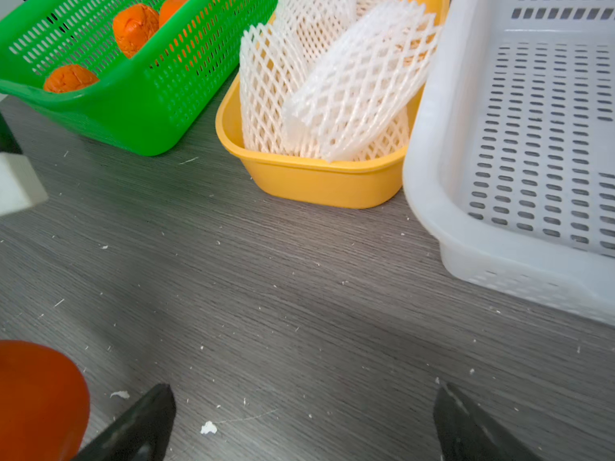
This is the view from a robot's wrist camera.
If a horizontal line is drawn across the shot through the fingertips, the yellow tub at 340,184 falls above it.
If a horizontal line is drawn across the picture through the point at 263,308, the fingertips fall below it.
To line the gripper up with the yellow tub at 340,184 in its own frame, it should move 2 cm right and 4 cm up.
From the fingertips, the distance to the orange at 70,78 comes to 41 cm.
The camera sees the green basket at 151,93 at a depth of 25 cm.
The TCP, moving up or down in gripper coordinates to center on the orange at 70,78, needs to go 10 cm up.
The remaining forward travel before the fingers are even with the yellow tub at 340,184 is 13 cm.
